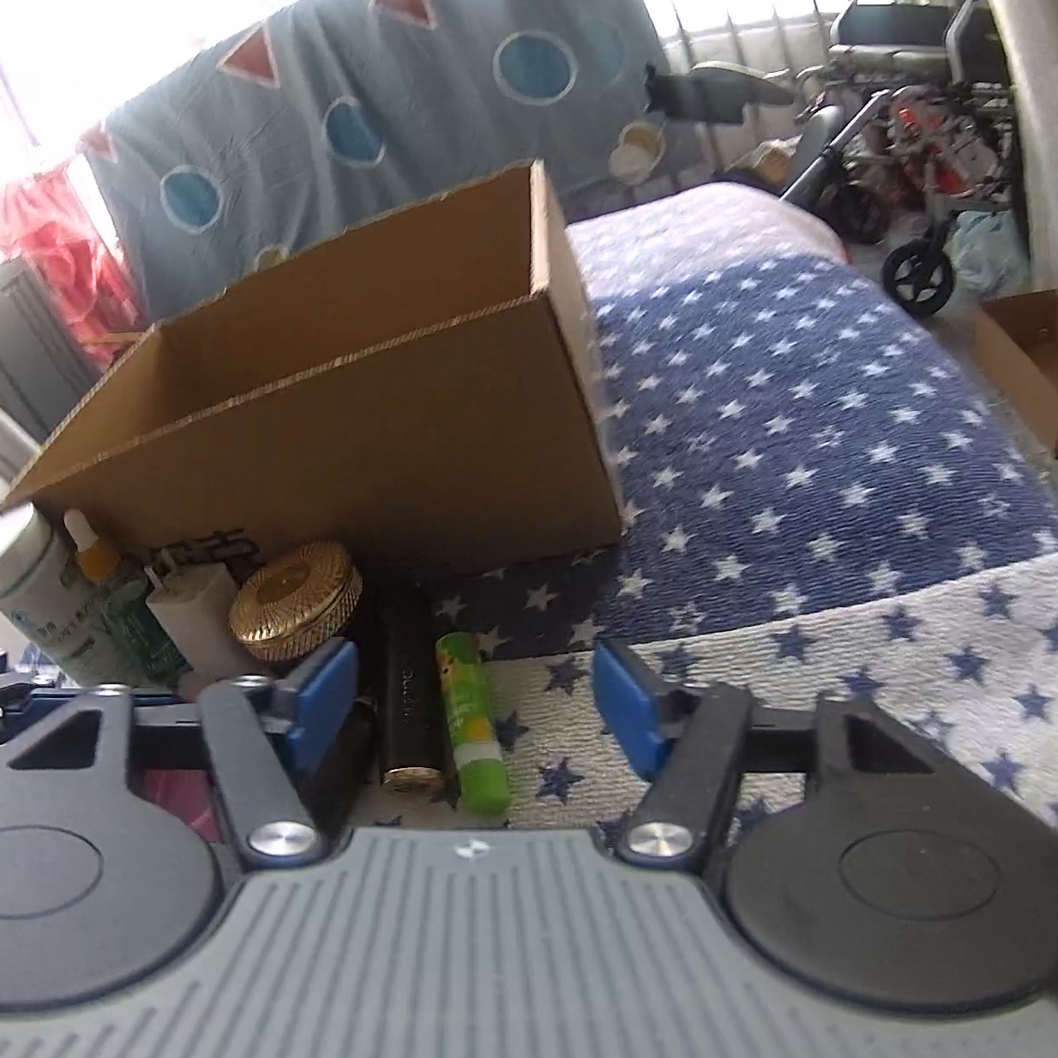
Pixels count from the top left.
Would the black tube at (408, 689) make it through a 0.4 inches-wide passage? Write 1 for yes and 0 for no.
0
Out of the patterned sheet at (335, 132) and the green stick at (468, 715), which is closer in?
green stick
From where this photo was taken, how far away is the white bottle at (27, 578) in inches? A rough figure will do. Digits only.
10
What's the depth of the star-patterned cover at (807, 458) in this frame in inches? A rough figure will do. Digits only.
10
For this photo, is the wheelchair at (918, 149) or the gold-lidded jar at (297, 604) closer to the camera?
gold-lidded jar
